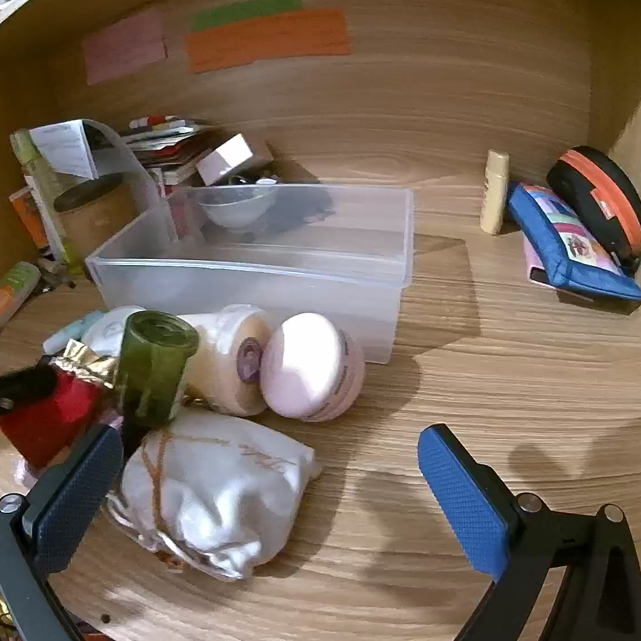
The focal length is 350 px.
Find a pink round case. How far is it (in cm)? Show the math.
Location: (309, 367)
Opposite edges: (300, 420), (326, 317)
Size in the image = √((326 − 300)² + (420 − 317)²) = 106 px
Actual size ≈ 5.8 cm
Depth = focal length × actual size / size in the image = 350 × 5.8 / 106 = 19.2 cm
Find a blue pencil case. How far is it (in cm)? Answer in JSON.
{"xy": [565, 242], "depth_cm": 22.1}
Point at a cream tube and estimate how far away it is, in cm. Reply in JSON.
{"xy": [227, 364], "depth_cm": 18.6}
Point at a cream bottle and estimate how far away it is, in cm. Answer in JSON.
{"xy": [497, 191], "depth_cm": 31.2}
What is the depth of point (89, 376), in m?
0.209
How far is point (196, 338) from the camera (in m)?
0.181
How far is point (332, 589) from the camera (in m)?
0.135
